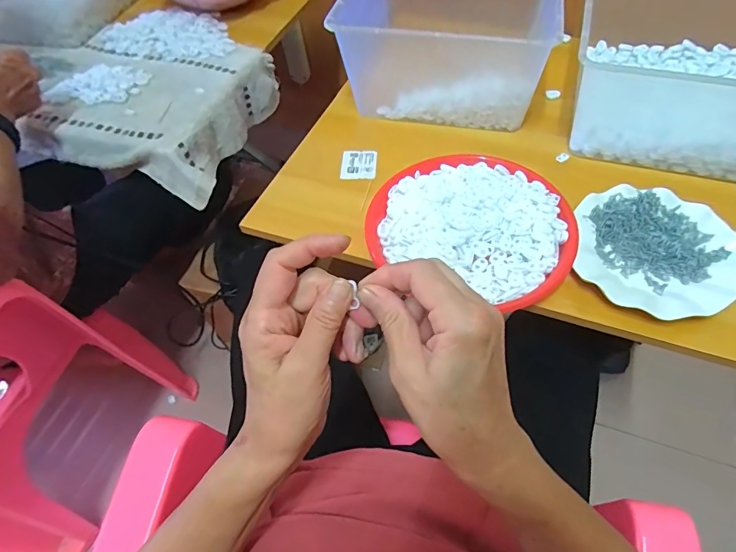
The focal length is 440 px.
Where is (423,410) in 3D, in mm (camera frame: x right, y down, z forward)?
(30, 72, 230)

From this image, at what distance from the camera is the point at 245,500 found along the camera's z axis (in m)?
0.268

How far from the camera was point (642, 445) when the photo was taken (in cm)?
78.9

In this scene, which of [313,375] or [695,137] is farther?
[695,137]

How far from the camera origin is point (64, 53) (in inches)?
32.51

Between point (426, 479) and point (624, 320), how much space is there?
0.861 feet

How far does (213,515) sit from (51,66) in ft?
2.834

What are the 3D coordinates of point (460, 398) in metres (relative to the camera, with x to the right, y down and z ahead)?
(0.048, 0.064, 0.222)

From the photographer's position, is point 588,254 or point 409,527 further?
point 588,254

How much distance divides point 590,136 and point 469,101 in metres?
0.171

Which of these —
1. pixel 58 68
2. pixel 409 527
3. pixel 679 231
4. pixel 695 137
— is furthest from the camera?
pixel 58 68

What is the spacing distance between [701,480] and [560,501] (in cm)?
73.3

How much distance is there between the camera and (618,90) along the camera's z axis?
58.9cm

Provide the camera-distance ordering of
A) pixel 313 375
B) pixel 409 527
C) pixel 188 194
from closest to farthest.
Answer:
pixel 313 375 < pixel 409 527 < pixel 188 194

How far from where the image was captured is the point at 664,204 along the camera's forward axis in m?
0.490

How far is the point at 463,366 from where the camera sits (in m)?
0.222

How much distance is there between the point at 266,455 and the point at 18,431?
60.7 centimetres

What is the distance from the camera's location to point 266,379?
0.251 m

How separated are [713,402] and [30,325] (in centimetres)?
108.9

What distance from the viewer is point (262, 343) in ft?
0.828

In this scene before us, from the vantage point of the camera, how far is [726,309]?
415 millimetres

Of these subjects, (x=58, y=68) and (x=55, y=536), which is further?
(x=58, y=68)

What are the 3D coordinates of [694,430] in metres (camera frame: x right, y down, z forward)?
(0.601, 0.285, 0.753)
